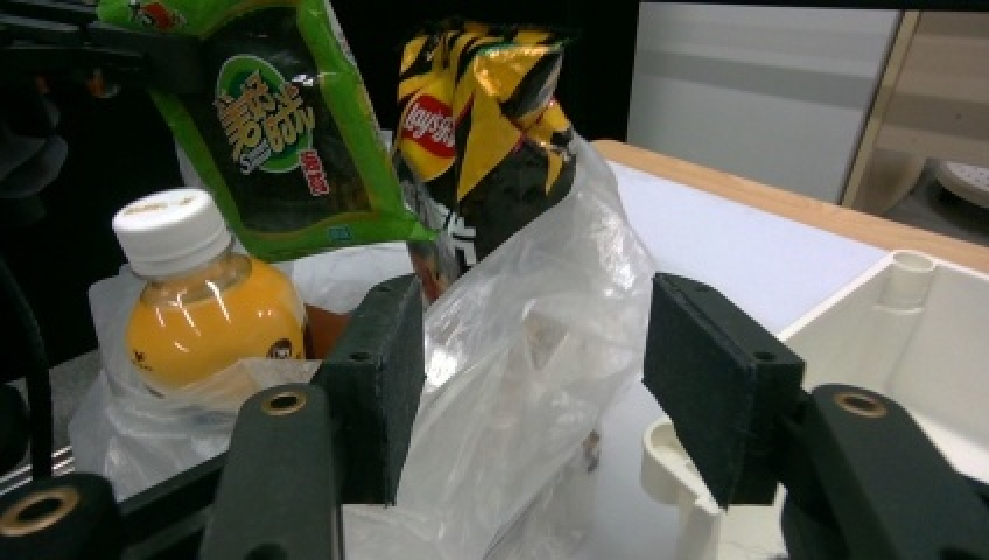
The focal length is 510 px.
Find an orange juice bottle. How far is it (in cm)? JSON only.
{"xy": [218, 313], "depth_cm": 16.6}
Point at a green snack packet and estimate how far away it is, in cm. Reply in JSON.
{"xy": [276, 134], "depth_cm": 22.7}
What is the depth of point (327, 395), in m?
0.07
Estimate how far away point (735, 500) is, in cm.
7.6
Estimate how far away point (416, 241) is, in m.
0.24
